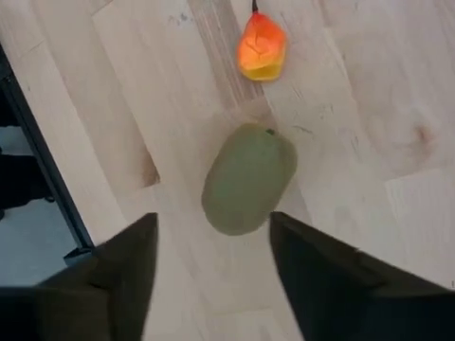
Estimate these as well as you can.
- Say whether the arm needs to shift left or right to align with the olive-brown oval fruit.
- Right.
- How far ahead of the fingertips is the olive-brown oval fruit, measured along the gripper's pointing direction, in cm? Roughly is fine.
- About 6 centimeters.
